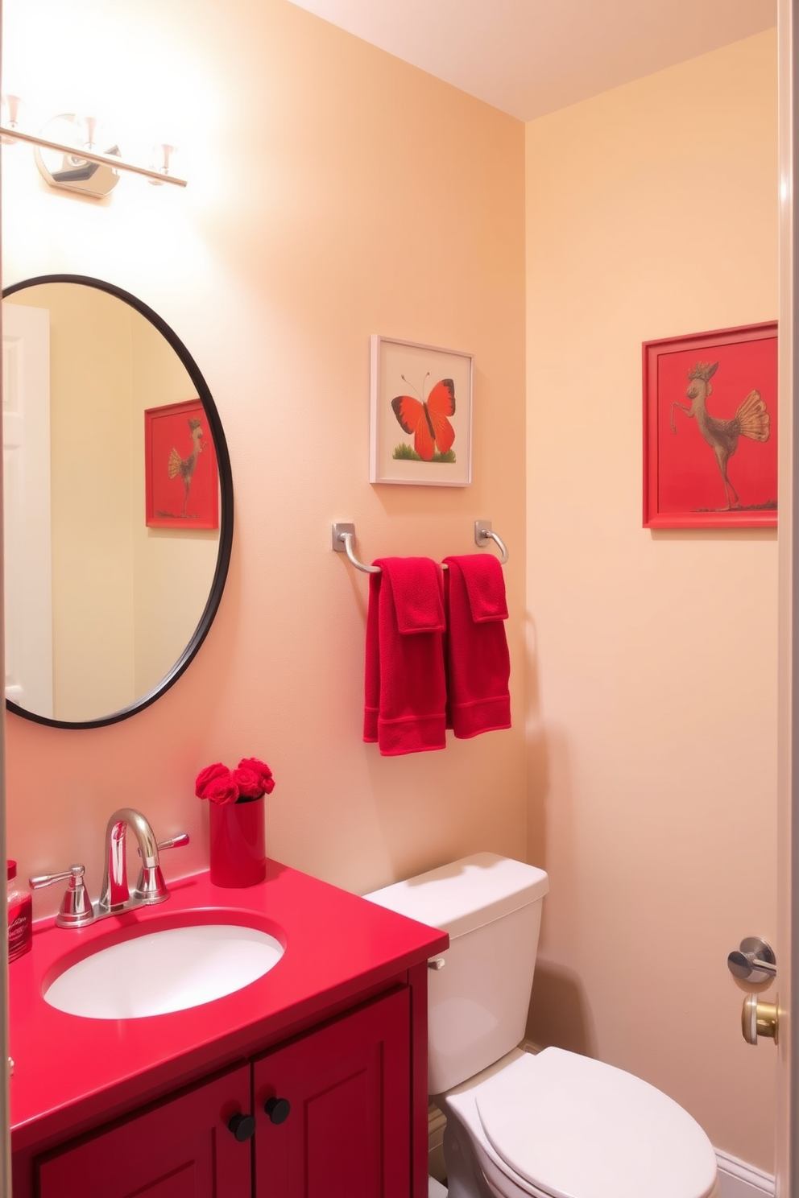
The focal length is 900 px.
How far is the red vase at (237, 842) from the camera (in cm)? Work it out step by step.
Edge pixels: (237, 802), (239, 888)
Actual span ≈ 15.4 cm
Span in pixels = √((239 - 237)² + (888 - 802)²) = 86 px
Distance from the camera = focal length × actual span / span in pixels = 900 × 15.4 / 86 = 161.2 cm
